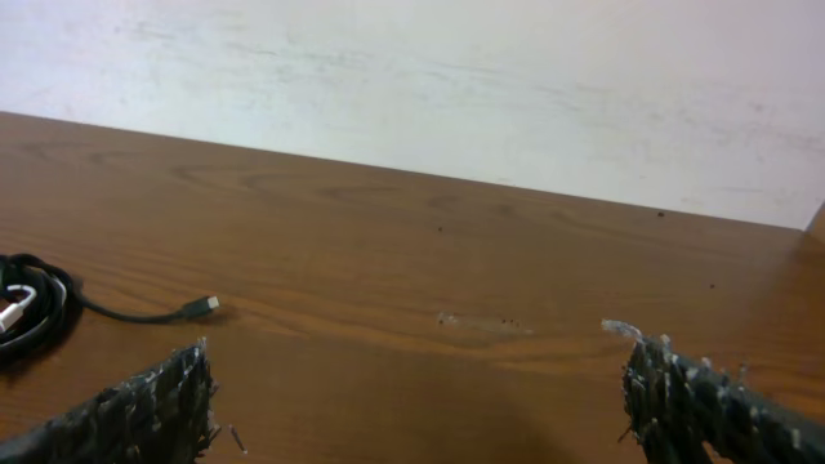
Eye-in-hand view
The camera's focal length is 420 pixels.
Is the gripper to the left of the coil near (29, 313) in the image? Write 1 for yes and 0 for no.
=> 0
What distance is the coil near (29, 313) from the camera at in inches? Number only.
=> 11.1
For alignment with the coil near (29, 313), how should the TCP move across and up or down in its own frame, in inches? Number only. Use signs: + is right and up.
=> (-10.2, -3.9)
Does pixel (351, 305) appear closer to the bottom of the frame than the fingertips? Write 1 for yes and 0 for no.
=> 0
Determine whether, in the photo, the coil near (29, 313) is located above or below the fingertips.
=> above
